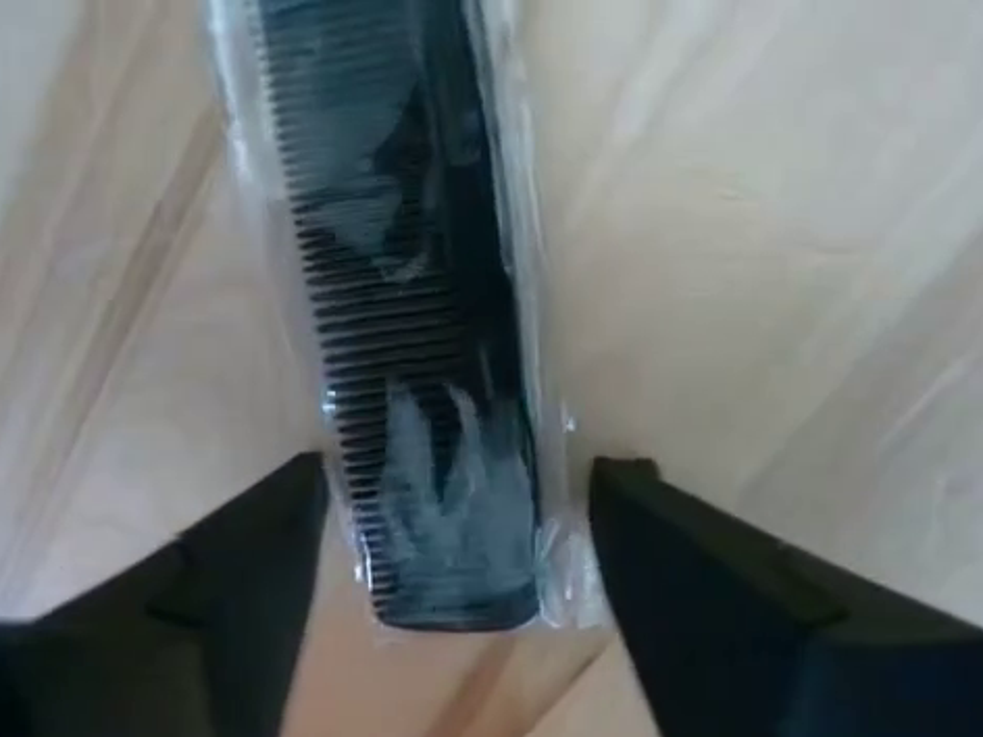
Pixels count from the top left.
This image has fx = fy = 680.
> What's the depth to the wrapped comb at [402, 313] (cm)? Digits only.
8.4
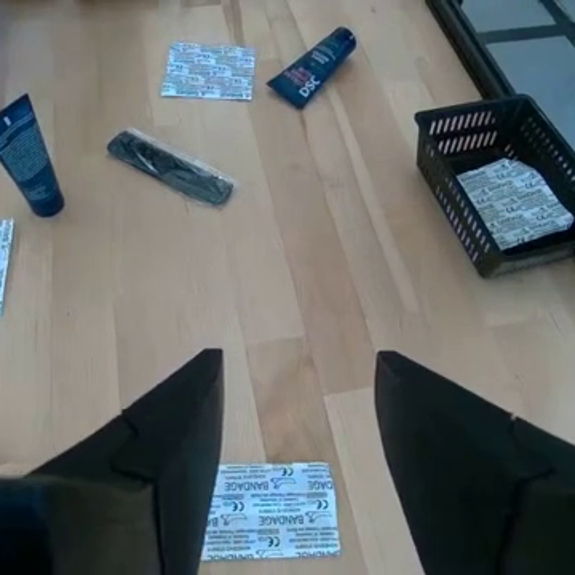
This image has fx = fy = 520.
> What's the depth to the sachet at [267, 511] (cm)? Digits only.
32.8
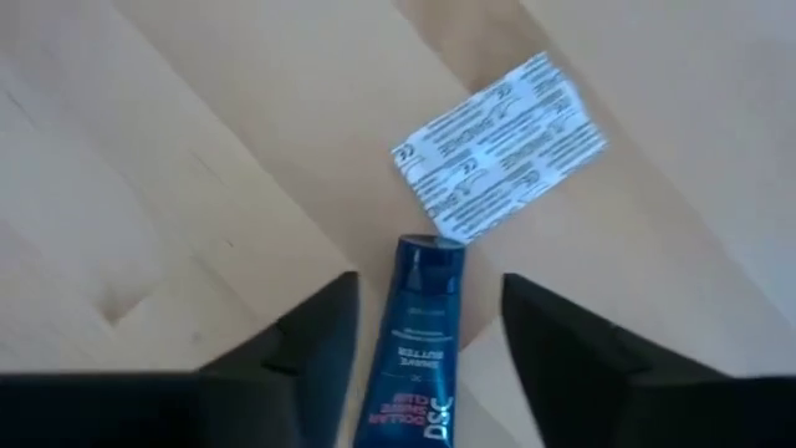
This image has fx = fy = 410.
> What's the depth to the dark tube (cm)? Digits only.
15.5
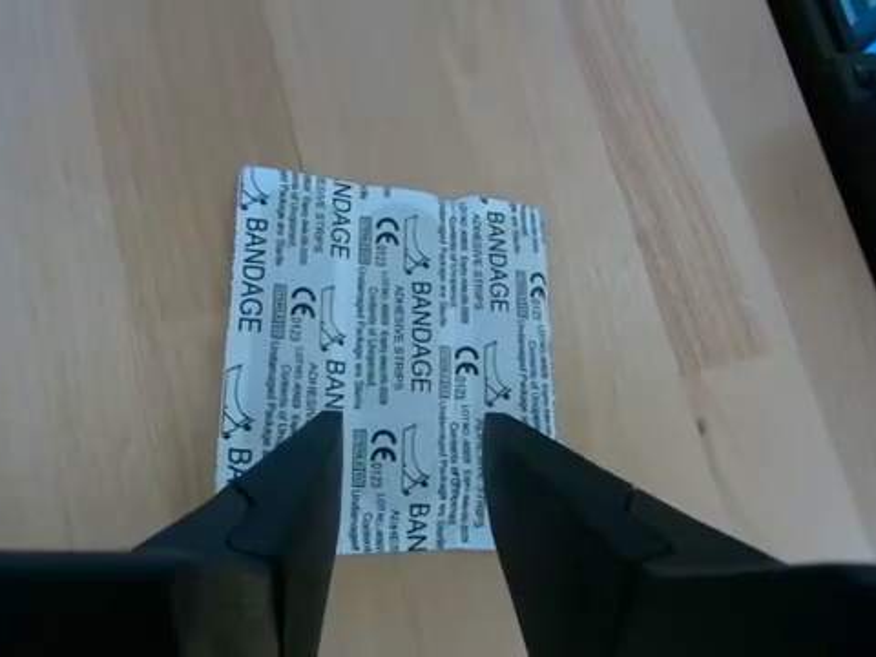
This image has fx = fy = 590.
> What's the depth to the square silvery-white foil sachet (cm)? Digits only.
14.5
